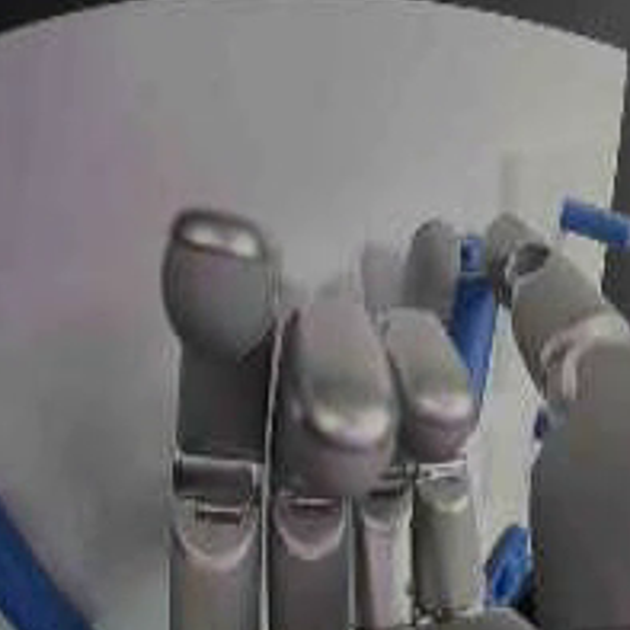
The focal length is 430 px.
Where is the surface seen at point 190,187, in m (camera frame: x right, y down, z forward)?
(-0.033, -0.026, 0.113)

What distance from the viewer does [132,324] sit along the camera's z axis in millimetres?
113

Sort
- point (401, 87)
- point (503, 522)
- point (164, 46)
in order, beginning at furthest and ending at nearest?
1. point (503, 522)
2. point (401, 87)
3. point (164, 46)

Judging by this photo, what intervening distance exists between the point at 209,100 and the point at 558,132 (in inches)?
7.19

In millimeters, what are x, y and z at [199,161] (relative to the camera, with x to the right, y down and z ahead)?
(-31, -31, 112)

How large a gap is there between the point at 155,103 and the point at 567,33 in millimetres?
202

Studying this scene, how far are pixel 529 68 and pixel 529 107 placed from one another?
0.049ft

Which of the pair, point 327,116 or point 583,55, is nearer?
point 327,116

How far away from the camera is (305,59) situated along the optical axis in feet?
0.392

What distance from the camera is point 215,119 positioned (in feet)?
0.365

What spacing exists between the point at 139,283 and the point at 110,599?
7.9cm

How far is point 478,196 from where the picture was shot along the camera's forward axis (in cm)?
17.5

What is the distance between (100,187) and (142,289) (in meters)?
0.023

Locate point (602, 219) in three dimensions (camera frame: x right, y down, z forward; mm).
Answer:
(147, -45, 190)

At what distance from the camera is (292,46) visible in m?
0.116

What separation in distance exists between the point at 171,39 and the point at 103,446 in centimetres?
8.3

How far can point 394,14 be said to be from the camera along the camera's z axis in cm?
13.0

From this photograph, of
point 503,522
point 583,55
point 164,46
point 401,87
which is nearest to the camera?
point 164,46

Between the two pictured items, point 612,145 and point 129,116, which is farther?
point 612,145

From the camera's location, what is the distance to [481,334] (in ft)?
0.483

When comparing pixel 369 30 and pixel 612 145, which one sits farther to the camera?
pixel 612 145

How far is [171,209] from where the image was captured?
113mm

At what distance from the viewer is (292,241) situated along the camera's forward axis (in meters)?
0.133
